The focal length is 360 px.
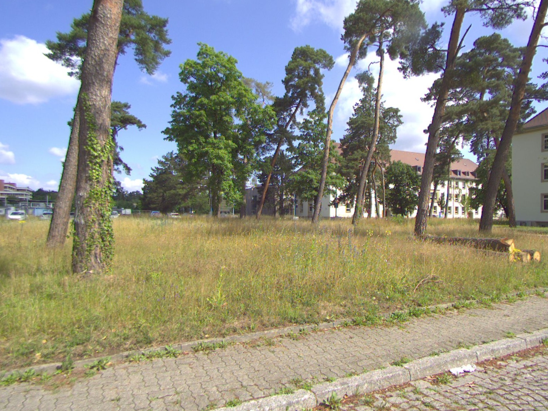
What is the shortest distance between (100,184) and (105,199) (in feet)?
1.03

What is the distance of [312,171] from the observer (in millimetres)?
40750

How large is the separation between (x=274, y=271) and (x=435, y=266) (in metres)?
3.32

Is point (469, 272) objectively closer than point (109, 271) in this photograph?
No

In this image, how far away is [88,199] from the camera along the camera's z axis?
18.9 ft

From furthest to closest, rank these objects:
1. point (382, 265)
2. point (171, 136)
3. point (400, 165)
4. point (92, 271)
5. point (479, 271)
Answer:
point (400, 165) > point (171, 136) > point (479, 271) > point (382, 265) > point (92, 271)

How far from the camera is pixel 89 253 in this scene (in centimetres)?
581

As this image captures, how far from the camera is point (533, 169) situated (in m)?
43.9

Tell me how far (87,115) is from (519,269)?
8.91m

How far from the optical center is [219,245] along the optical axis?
9.00 m

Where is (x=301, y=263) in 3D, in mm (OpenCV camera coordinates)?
(534, 1092, 7002)

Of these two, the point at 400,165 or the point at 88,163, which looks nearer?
the point at 88,163

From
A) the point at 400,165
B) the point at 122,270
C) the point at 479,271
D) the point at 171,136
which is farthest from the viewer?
the point at 400,165

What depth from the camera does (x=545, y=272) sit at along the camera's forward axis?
776 centimetres

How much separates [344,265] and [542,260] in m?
5.46

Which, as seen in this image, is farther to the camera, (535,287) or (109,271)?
(535,287)

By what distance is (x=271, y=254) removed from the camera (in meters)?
8.64

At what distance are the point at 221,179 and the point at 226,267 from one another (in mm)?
31220

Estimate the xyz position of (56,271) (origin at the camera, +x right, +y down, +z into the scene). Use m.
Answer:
(-3.49, 1.01, 5.72)

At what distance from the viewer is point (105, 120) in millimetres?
5935

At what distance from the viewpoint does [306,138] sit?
4398 centimetres

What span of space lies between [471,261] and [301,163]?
37.3m

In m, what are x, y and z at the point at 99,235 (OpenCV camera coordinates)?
(-2.90, 0.48, 5.92)
